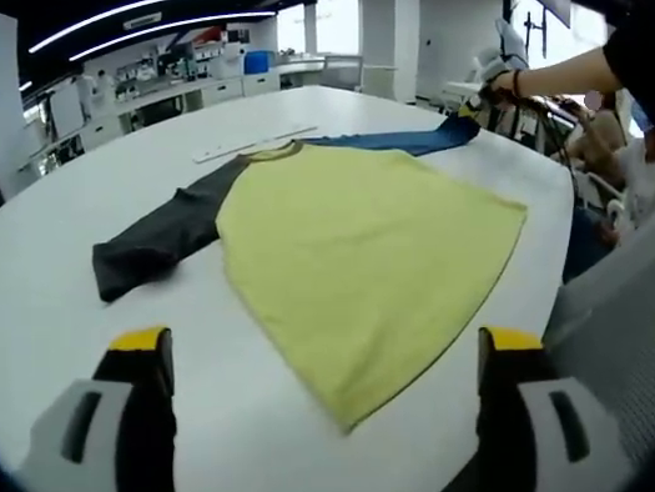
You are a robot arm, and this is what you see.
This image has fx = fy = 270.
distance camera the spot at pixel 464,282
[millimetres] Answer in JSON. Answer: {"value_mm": 232}
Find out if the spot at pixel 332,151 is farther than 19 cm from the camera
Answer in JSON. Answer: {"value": true}
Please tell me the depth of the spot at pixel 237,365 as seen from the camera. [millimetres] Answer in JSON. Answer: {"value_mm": 179}
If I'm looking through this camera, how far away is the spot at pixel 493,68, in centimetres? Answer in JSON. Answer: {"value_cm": 36.1}
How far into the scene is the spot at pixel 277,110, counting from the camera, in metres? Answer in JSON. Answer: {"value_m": 0.750}
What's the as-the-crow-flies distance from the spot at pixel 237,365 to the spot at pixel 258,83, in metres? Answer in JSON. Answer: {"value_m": 2.593}
